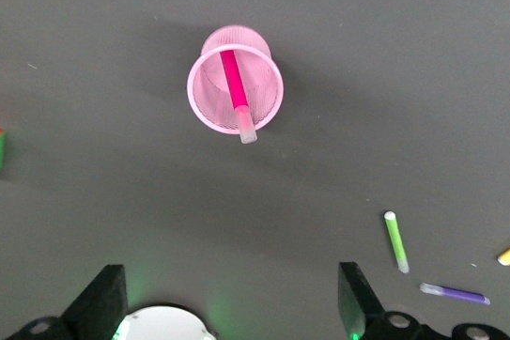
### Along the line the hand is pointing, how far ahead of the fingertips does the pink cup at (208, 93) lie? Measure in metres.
Depth-wise, along the approach, the pink cup at (208, 93) lies in front of the fingers by 0.241 m.

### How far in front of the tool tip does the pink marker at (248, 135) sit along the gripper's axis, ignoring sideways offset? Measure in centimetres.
Along where the gripper points, the separation between its tips and the pink marker at (248, 135) is 17.3 cm.

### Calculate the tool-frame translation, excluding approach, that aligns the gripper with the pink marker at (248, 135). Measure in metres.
The alignment correction needed for the pink marker at (248, 135) in the gripper's own frame is 0.003 m right and 0.060 m up.

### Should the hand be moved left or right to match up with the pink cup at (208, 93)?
To grasp the pink cup at (208, 93), the jaws have to slide left.

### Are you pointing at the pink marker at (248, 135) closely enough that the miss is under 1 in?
no

